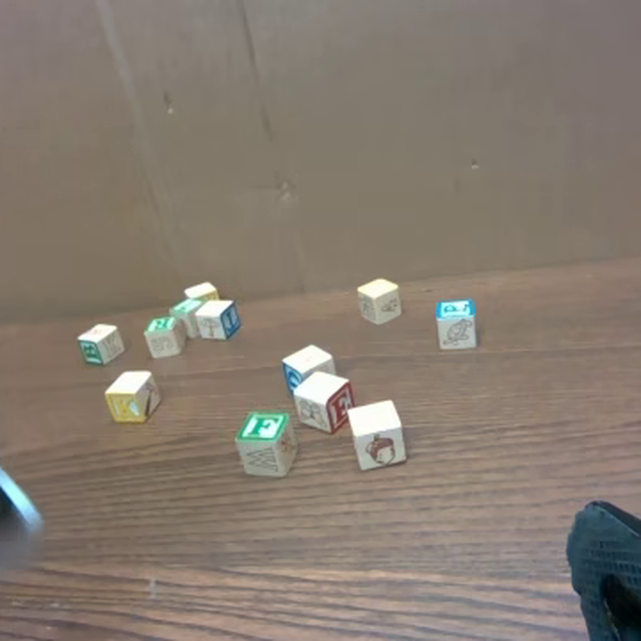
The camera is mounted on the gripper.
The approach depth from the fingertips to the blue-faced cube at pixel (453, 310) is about 37 centimetres.
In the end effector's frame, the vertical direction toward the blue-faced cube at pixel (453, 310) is down.
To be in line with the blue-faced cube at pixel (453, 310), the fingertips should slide 13 centimetres right.
